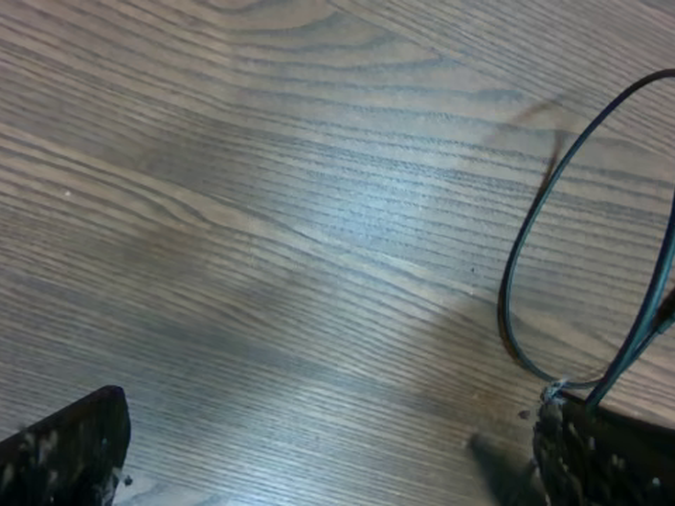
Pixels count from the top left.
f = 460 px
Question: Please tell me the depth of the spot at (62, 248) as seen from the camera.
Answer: Somewhere near 23.8 cm.

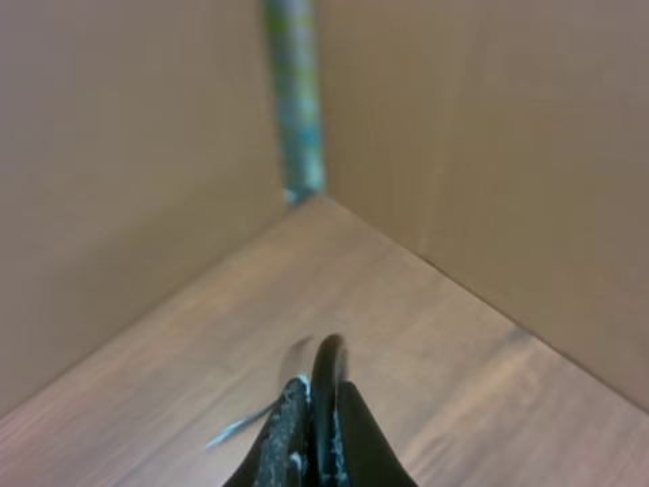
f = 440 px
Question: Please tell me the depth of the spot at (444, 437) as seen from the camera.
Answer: Somewhere near 49.2 cm.

